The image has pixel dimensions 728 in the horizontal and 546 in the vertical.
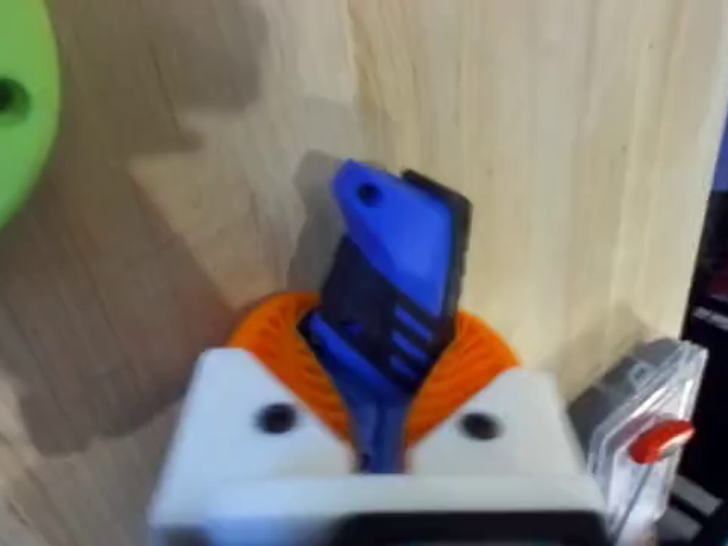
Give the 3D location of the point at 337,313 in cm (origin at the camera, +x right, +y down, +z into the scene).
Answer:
(-0.8, 1.3, 17.4)

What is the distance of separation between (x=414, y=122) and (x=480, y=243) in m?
0.074

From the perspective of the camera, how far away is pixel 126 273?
0.152 m

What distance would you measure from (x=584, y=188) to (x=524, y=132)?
2.75 inches

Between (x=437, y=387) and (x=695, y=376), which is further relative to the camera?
(x=695, y=376)

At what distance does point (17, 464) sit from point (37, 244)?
0.209ft

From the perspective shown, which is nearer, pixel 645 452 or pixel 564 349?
pixel 564 349

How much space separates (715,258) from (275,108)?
133.17 inches

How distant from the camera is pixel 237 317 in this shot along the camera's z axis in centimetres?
18.1

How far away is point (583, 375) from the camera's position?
37.8 centimetres

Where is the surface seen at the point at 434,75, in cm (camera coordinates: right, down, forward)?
(2.5, -7.0, 19.6)

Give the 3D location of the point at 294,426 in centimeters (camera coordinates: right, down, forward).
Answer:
(-1.6, 3.5, 12.8)

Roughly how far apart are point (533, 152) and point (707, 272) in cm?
324.7

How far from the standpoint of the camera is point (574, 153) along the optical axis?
27.1cm

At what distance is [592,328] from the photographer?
361 millimetres

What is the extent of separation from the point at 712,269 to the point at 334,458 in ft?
11.241

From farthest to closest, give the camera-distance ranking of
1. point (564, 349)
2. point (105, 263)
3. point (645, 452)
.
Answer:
point (645, 452), point (564, 349), point (105, 263)

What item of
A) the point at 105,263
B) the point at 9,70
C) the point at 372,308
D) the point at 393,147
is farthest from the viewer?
the point at 393,147

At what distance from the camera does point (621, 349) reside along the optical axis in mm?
406

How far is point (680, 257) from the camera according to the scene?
41.6 cm

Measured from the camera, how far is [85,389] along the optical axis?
157 millimetres

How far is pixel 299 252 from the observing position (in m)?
0.187

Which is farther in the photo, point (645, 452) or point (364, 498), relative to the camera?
point (645, 452)
